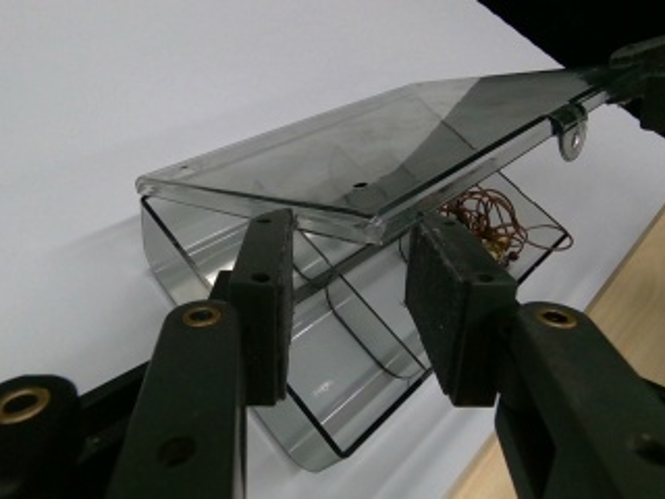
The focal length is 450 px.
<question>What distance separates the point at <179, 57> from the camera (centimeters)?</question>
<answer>Approximately 30.6 centimeters.</answer>
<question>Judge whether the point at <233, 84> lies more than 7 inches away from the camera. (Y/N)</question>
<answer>Y.</answer>
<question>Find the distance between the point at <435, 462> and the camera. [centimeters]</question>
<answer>I'd say 19.6 centimeters.</answer>
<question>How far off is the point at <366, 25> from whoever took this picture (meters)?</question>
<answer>It's 0.418 meters away.</answer>
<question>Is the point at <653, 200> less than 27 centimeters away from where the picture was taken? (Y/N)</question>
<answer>N.</answer>
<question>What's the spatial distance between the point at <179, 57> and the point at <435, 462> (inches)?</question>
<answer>roughly 11.5 inches</answer>
